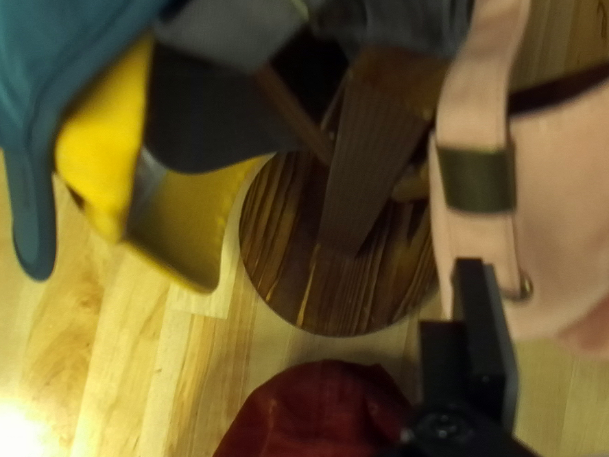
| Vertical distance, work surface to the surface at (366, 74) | 352 millimeters |
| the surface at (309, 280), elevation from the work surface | 22 millimeters |
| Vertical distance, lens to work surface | 564 millimeters |
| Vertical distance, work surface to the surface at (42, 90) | 355 millimeters |
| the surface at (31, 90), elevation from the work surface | 353 millimeters |
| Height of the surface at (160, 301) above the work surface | 0 millimeters |
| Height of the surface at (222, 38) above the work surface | 396 millimeters |
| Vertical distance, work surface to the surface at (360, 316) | 20 millimeters |
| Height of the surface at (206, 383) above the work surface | 0 millimeters |
